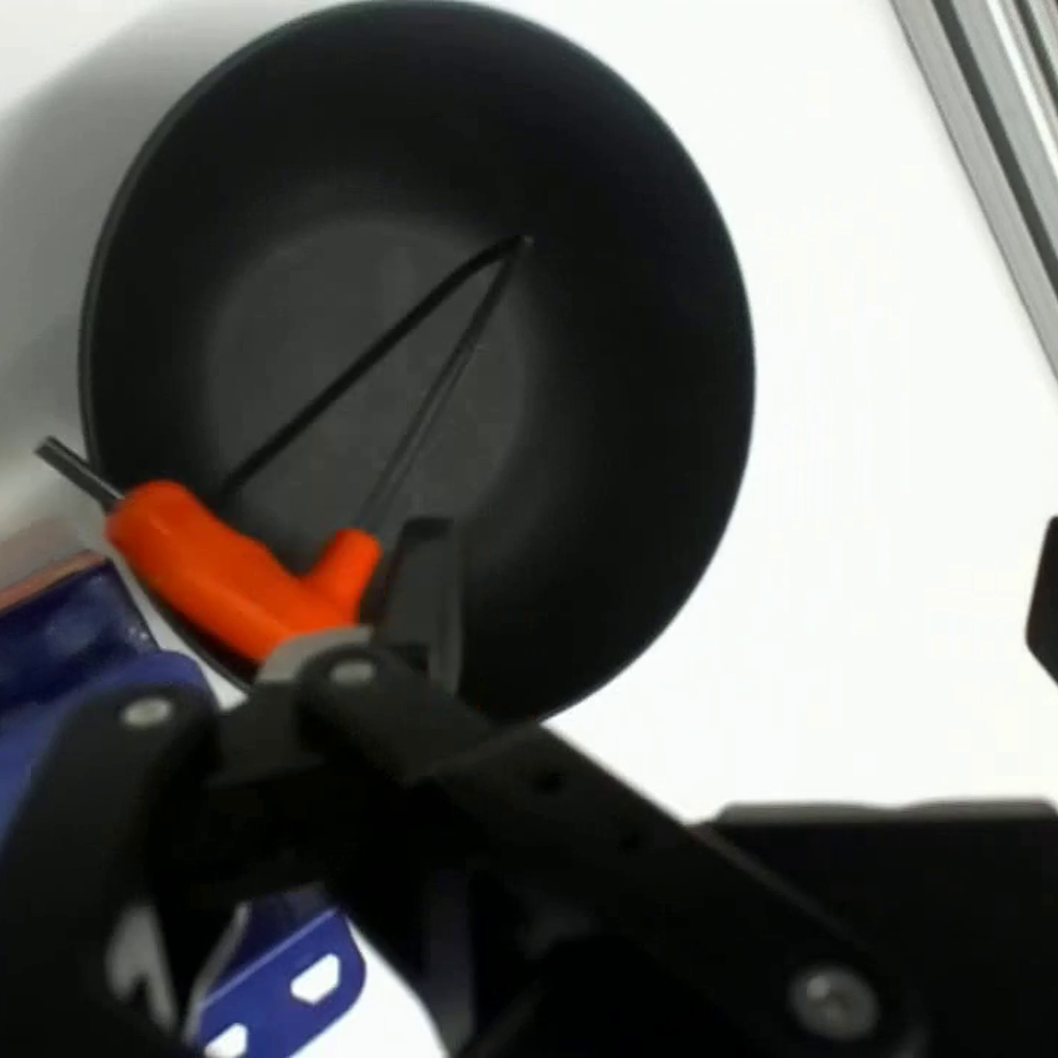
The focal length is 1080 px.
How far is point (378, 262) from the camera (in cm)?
31.6
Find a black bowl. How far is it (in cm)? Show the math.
Pixel: (412, 134)
Opposite edges: (150, 141), (732, 504)
Span in the image = sqrt((732 - 150)^2 + (504 - 141)^2) = 686 px
Actual span: about 17.3 cm
Depth = focal length * actual span / span in the image = 1080 * 17.3 / 686 = 27.2 cm
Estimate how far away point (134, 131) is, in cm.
28.7
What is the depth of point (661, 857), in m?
0.081
